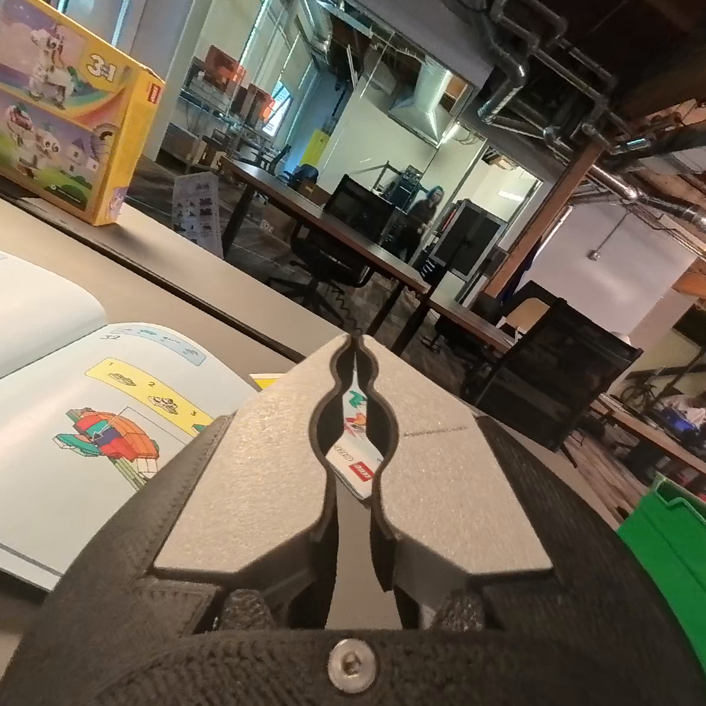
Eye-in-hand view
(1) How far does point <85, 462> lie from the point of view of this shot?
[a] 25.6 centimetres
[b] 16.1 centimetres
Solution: b
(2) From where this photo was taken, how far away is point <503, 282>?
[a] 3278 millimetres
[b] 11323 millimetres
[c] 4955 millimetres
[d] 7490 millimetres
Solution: c
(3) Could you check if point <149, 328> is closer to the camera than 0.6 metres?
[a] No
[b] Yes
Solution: b
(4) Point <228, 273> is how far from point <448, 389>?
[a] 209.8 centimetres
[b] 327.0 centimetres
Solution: b
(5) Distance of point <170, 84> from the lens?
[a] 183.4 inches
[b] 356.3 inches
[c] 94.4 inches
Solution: a
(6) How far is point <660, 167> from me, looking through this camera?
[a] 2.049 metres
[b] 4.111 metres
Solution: b
